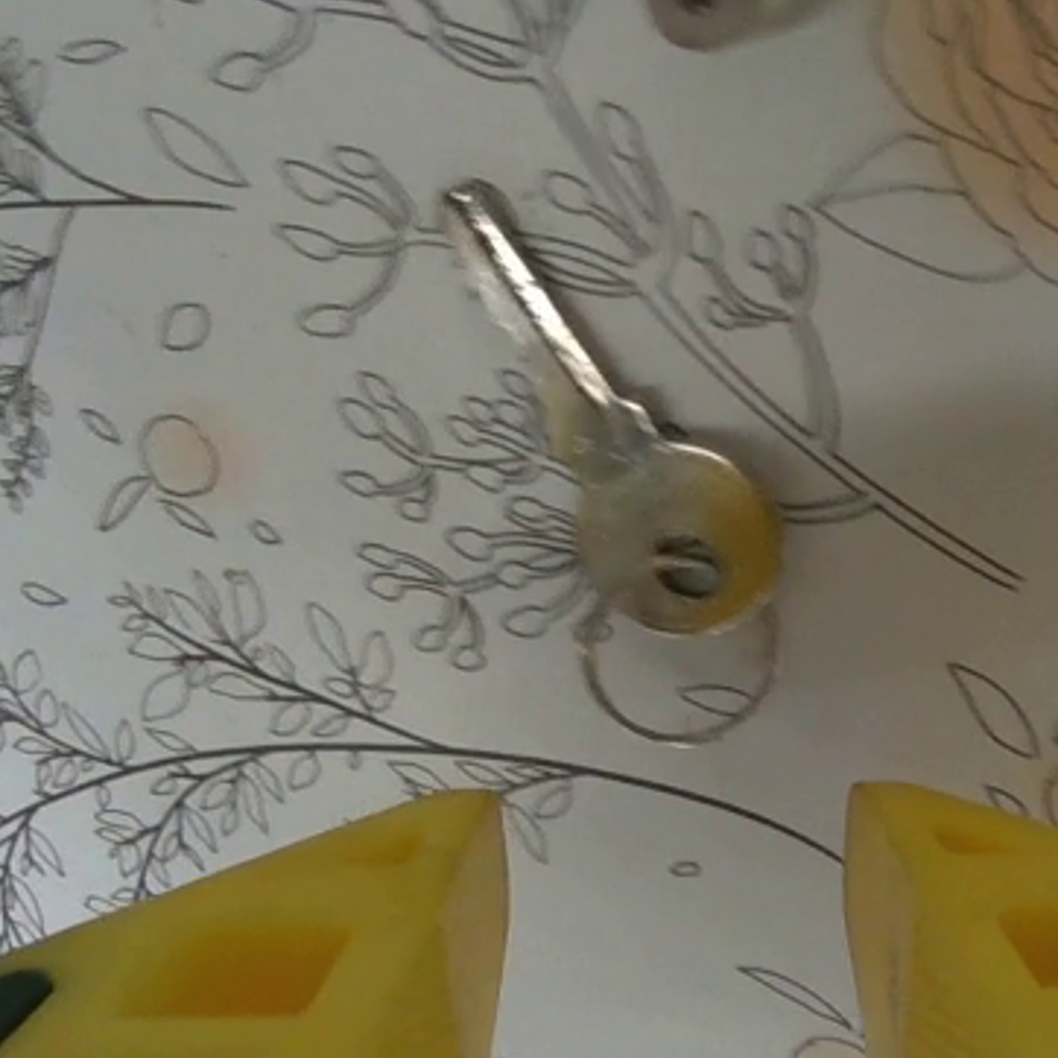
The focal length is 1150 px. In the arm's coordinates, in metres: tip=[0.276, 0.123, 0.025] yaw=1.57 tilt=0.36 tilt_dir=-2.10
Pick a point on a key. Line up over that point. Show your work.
Key: pixel (676, 533)
Spot straight below the gripper: (721, 756)
Offset right in the picture ≈ -0.004 m
Offset up in the picture ≈ 0.022 m
Picture right, in the arm's axes = (cos(yaw), sin(yaw)) = (cos(1.57), sin(1.57)) = (0.001, 1.000)
Picture up, in the arm's axes = (-sin(yaw), cos(yaw)) = (-1.000, 0.001)
Move = offset right × picture right + offset up × picture up = -0.004 × (0.001, 1.000) + 0.022 × (-1.000, 0.001) = (-0.022, -0.004) m
New position = tip + move = (0.276, 0.123) + (-0.022, -0.004) = (0.254, 0.119) m
Length of the move = √((-0.022)² + (-0.004)²) = 0.022 m
Lined up to begin with (within 0.02 m)? 0.022 ≥ 0.02, so no
